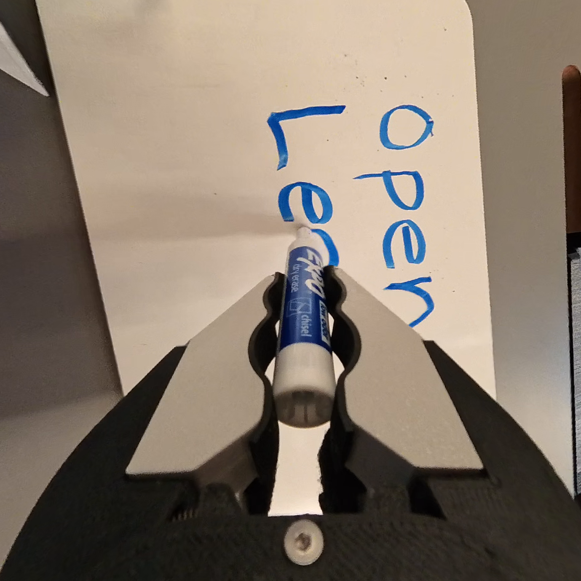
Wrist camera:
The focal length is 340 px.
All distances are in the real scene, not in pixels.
d(pixel 504,69, pixel 228,342): 0.26 m
pixel 199,532 camera range: 0.05 m
distance from pixel 199,532 to pixel 556,384: 0.30 m
